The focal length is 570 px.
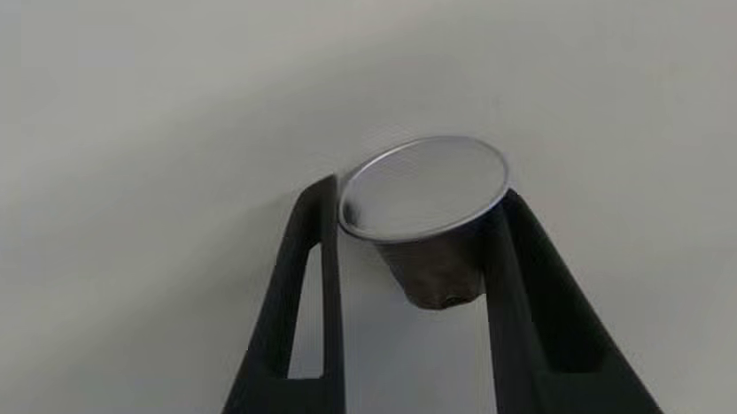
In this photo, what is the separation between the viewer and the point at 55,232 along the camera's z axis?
0.14m

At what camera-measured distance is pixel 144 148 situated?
133mm

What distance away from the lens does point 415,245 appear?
10.5 cm

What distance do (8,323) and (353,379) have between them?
88 mm

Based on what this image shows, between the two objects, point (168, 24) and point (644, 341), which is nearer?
point (168, 24)

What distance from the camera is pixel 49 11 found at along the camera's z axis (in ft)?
0.41

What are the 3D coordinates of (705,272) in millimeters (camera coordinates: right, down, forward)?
(86, 17, 144)

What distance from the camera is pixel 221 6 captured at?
4.98 inches

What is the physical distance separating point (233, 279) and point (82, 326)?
0.04 m

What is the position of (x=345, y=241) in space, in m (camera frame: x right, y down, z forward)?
(-0.006, 0.009, 0.139)

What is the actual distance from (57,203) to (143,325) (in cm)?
3.6

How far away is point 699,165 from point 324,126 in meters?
0.09

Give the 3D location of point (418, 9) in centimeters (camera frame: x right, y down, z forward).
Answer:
(1.1, -4.4, 12.8)

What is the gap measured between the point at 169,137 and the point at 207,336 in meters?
0.05

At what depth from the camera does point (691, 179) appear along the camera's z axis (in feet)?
0.46

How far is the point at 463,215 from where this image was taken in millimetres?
105

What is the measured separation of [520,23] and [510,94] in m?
0.02

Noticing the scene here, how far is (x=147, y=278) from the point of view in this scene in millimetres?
140

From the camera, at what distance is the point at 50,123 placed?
0.429ft
